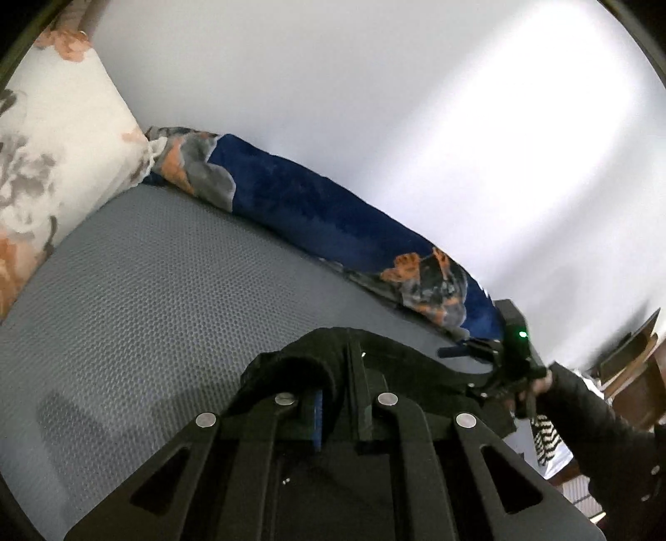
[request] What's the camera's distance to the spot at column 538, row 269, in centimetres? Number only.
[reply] 51
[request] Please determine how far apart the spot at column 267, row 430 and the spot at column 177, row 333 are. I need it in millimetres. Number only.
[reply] 198
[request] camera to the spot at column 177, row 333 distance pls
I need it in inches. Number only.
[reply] 8
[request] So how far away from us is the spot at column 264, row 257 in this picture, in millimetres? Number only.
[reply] 342
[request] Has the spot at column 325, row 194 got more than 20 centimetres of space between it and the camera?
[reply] yes
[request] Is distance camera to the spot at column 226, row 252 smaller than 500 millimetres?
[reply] yes
